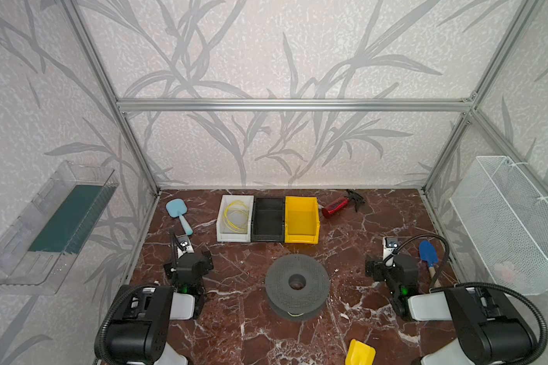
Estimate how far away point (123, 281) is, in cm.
101.3
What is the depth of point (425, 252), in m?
1.03
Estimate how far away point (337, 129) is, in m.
1.07
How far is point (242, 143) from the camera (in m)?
1.11
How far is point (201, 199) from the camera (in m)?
1.20
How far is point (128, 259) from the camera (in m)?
1.07
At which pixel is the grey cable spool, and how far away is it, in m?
(297, 285), 0.948 m
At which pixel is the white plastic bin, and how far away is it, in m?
(234, 219), 1.091 m
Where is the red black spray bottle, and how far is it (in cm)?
(350, 196), 117.4 cm
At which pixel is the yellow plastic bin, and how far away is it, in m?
(302, 225), 1.075 m
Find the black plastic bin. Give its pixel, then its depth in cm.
(267, 213), 117.1 cm
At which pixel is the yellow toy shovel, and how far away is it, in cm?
(359, 361), 79.3 cm
